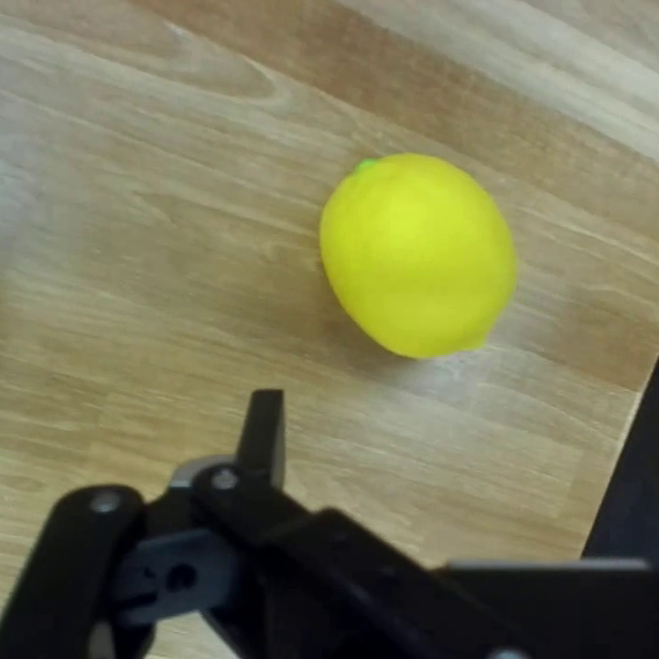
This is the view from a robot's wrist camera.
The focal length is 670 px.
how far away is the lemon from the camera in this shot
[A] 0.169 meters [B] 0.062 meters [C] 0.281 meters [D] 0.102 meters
[A]
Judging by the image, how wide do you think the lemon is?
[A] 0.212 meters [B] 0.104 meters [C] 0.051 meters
[C]
